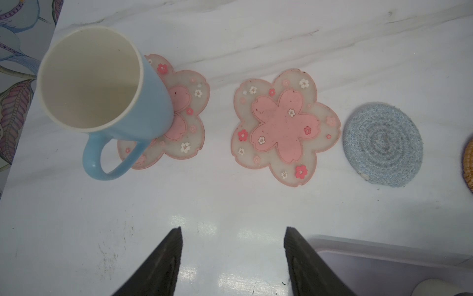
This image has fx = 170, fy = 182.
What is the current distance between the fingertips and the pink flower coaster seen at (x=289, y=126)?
approx. 6.9 inches
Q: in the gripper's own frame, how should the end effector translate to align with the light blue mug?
left 5.6 inches, up 2.1 inches
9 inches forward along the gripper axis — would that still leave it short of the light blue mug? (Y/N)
N
